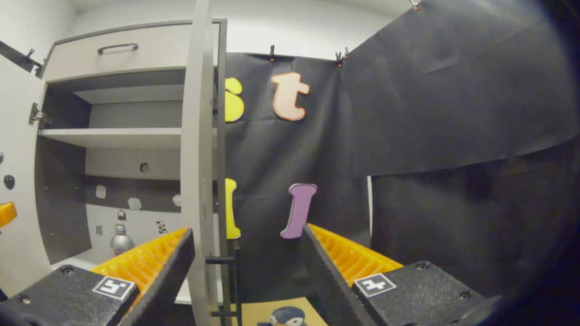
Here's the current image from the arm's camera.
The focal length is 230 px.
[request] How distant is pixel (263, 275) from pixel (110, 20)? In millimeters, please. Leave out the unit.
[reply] 2608
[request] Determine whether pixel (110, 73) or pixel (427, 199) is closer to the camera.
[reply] pixel (110, 73)
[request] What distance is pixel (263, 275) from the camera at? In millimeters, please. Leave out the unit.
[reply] 970
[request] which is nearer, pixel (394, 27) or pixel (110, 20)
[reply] pixel (394, 27)
